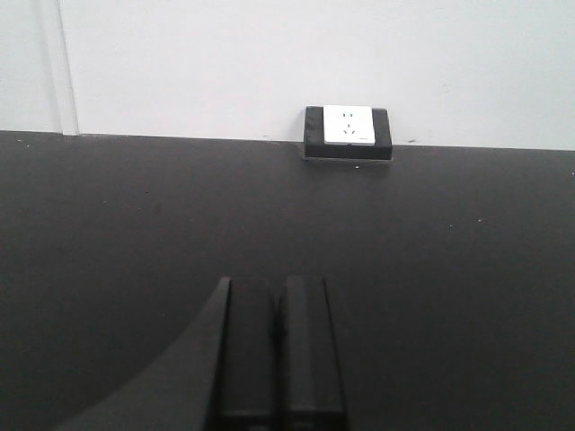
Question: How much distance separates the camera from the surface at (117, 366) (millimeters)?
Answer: In this image, the depth of the surface at (117, 366) is roughly 323 millimeters.

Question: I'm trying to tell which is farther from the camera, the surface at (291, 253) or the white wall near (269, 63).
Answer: Of the surface at (291, 253) and the white wall near (269, 63), the one sitting further away is the white wall near (269, 63).

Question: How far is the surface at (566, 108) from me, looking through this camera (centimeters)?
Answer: The distance from the camera to the surface at (566, 108) is 79.8 centimeters.

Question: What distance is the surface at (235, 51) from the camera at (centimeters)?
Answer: The surface at (235, 51) appears at a camera distance of 76.6 centimeters.

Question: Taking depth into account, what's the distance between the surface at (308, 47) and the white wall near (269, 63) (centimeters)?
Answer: Between the surface at (308, 47) and the white wall near (269, 63), the distance is 7.2 centimeters.

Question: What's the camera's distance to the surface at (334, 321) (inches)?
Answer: In camera coordinates, the surface at (334, 321) has a depth of 3.9 inches.

